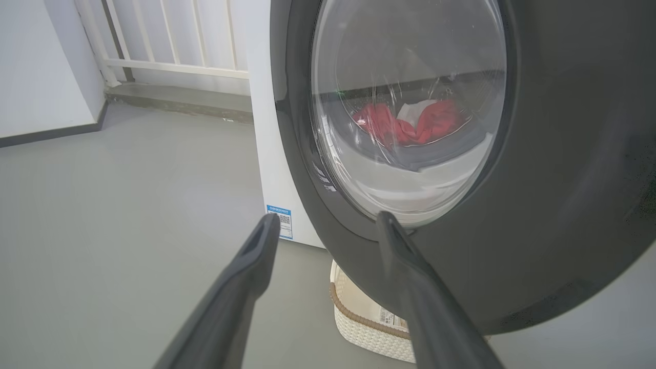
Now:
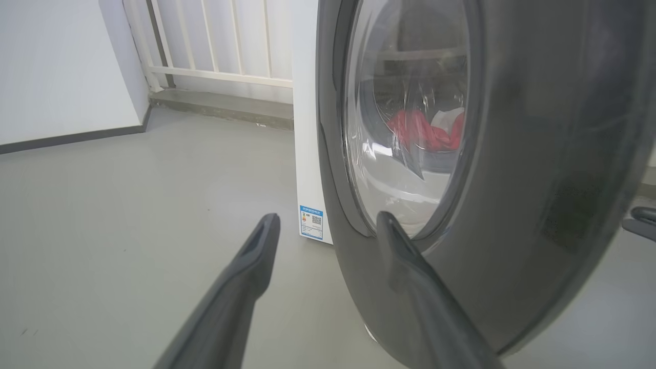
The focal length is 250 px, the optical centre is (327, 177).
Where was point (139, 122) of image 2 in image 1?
[94, 120]
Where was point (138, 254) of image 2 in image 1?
[93, 265]
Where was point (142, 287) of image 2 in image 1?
[98, 300]
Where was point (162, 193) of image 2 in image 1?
[120, 196]
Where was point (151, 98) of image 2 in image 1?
[108, 93]
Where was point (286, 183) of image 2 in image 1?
[255, 180]
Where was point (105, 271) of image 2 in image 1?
[58, 285]
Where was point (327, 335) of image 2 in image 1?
[297, 338]
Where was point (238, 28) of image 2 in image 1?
[198, 17]
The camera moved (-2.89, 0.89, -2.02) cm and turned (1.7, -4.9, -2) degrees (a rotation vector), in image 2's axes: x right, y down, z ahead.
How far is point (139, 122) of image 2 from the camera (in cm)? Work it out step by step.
Match in image 1: (94, 120)
Lens distortion: too large to triangulate
Depth by eye ≈ 126.0 cm
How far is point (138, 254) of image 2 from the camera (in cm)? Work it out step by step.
Match in image 1: (93, 265)
Lens distortion: too large to triangulate
Depth by eye ≈ 66.8 cm
